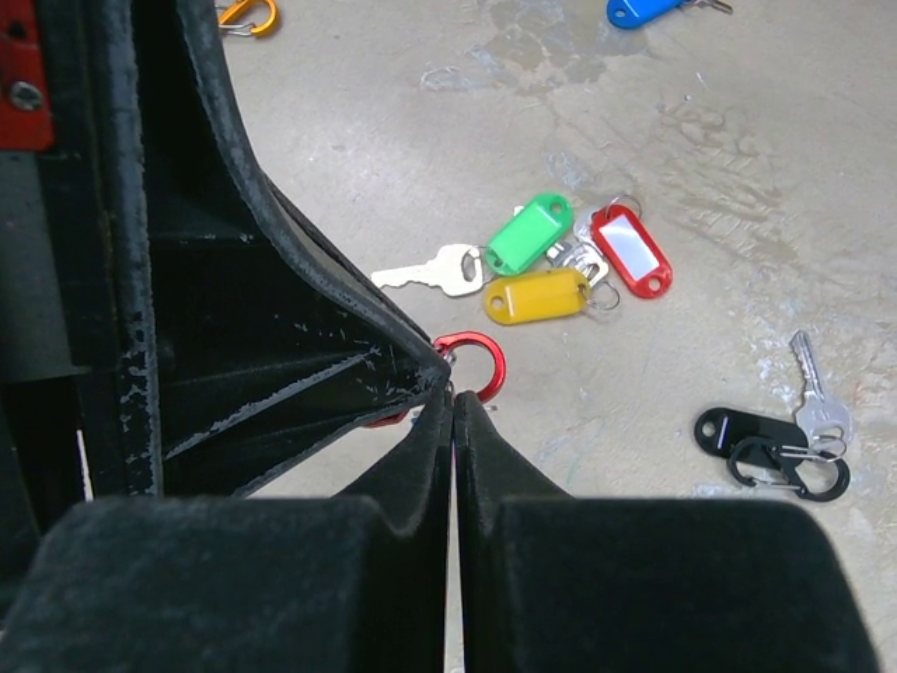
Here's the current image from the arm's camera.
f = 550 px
### If a cursor moved straight across the picture from right to left, would it pass the red tag seen at <621, 237> before the silver key seen at <443, 272>?
yes

### If a text caption were centered exactly between the red tag seen at <621, 237> and the silver key seen at <443, 272>, on which side of the caption would the red tag seen at <621, 237> be: left or right?
right

